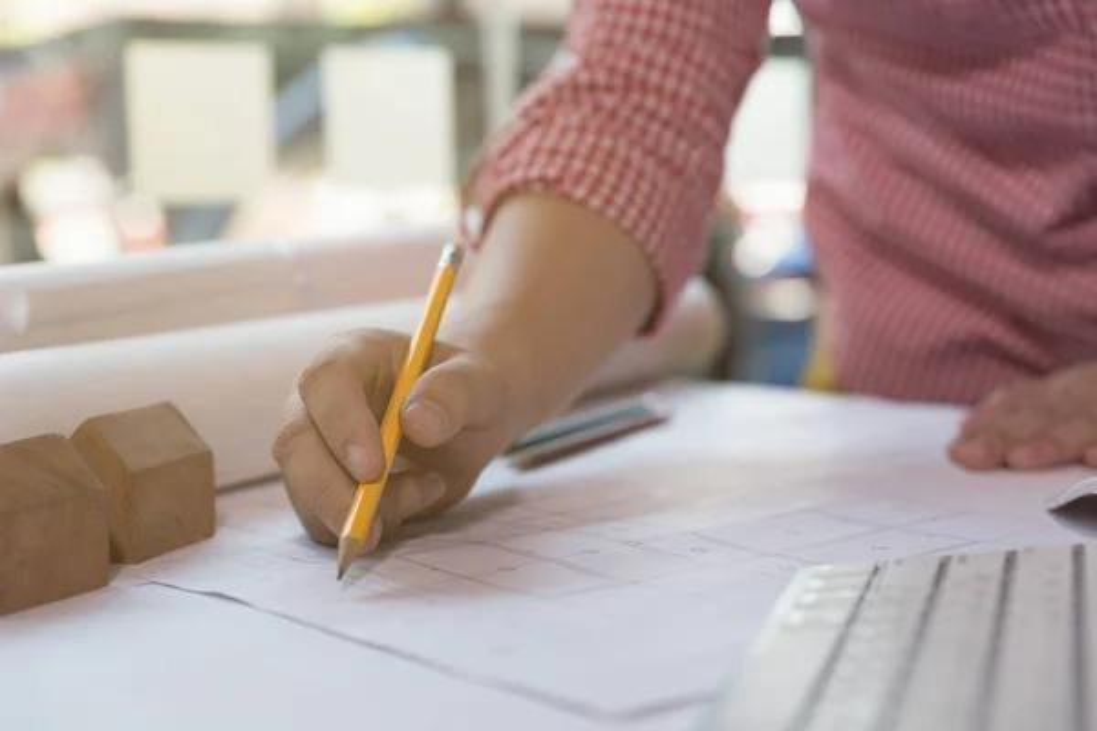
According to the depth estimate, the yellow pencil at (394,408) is 37 inches from the camera.
